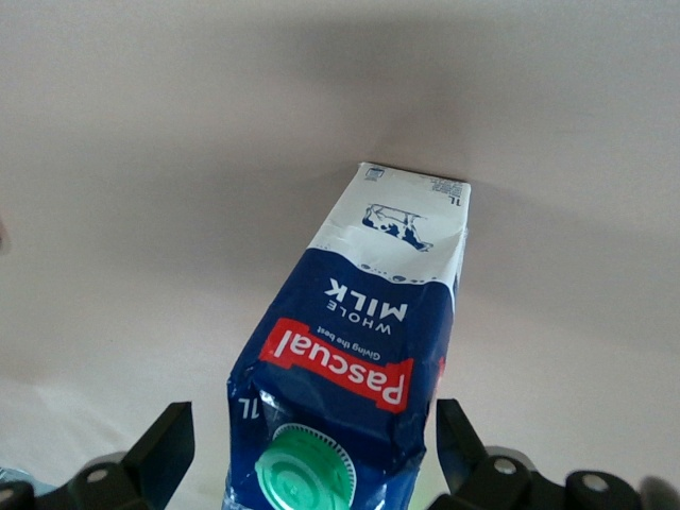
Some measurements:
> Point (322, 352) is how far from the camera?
About 15.1 cm
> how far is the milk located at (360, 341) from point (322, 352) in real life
About 1.6 cm
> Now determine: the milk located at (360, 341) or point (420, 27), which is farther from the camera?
Point (420, 27)
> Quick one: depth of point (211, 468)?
About 57.9 cm
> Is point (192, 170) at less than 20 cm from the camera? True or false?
False
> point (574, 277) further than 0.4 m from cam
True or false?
False
